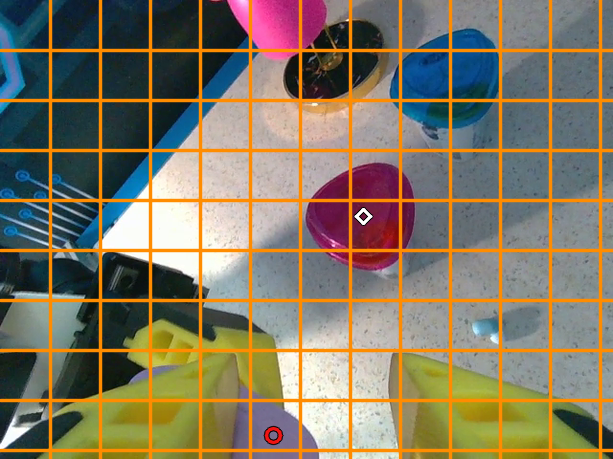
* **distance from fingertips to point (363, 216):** 23.3 centimetres
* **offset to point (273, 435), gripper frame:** 1.1 centimetres to the left, 2.2 centimetres down, 0.2 centimetres back
